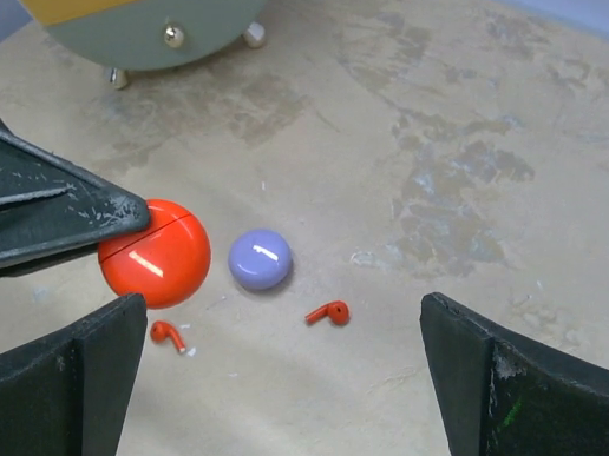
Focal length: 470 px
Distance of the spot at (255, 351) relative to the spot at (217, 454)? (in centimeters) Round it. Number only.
7
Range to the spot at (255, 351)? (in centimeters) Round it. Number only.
34
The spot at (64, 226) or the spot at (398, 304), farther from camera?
spot at (398, 304)
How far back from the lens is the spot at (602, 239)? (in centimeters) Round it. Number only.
36
